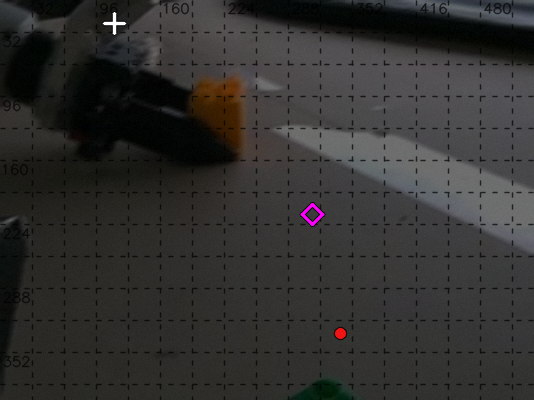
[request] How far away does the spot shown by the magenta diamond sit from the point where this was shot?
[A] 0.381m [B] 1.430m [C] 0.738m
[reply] [A] 0.381m
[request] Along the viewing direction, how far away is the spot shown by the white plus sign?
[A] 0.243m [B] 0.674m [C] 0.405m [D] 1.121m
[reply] [C] 0.405m
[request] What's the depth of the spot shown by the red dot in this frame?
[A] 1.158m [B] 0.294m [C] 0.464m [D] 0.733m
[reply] [B] 0.294m
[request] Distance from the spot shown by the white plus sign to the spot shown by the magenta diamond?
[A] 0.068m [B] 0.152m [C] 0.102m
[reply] [B] 0.152m
